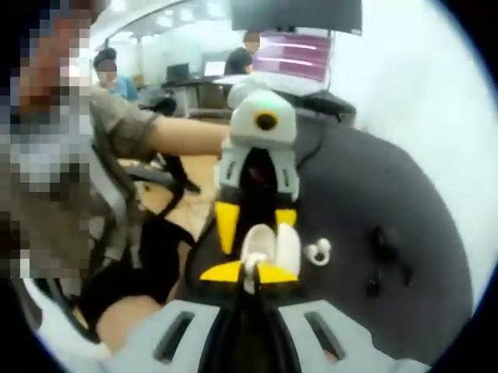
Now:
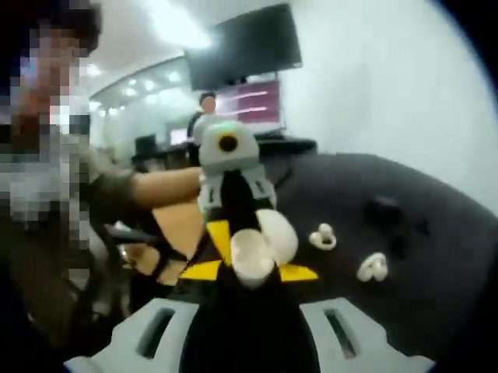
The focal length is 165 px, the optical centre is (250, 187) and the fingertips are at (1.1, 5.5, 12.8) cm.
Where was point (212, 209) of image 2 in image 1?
[228, 187]
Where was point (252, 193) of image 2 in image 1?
[277, 182]
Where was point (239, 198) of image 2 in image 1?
[261, 183]
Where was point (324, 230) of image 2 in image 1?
[322, 245]
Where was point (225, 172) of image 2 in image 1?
[253, 147]
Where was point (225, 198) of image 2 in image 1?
[244, 178]
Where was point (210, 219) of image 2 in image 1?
[221, 198]
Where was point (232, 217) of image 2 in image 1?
[246, 203]
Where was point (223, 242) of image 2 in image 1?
[228, 232]
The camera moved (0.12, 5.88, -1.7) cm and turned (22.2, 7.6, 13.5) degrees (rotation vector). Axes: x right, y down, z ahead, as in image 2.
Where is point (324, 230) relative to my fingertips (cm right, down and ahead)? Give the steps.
Same point in image 1: (322, 245)
Lens distortion: noticeable, but triangulation still works here
Corrected for the turn = (322, 245) rotated by (-22.2, -7.6, -13.5) degrees = (331, 304)
Disparity in y = 304 - 230 = 74 px
Pixels from centre = 304 - 187 = 117 px
Depth = (focal length * move down - pixels from centre * move ahead) / disparity = (165 * 5.88 - 117 * (-1.7)) / 74 = (970.2 - (-198.9)) / 74 = 1169.1 / 74 = 15.8 cm
Right of the camera ~ 7.9 cm
Down from the camera ~ 4.6 cm
Offset = (right, down, depth) - fingertips = (7.9, 4.6, 15.8) - (1.1, 5.5, 12.8) = (6.8, -0.9, 3.0) cm
Between the fingers? no
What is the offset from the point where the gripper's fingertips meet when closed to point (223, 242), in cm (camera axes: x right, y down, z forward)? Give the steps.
Same point in image 1: (228, 232)
Lens distortion: small
Corrected for the turn = (228, 232) rotated by (-22.2, -7.6, -13.5) degrees = (220, 324)
Disparity in y = 324 - 242 = 82 px
Pixels from centre = 324 - 187 = 137 px
Depth = (focal length * move down - pixels from centre * move ahead) / disparity = (165 * 5.88 - 137 * (-1.7)) / 82 = (970.2 - (-232.9)) / 82 = 1203.1 / 82 = 14.7 cm
Right of the camera ~ -2.5 cm
Down from the camera ~ 5.2 cm
Offset = (right, down, depth) - fingertips = (-2.5, 5.2, 14.7) - (1.1, 5.5, 12.8) = (-3.6, -0.3, 1.9) cm
Between the fingers? no
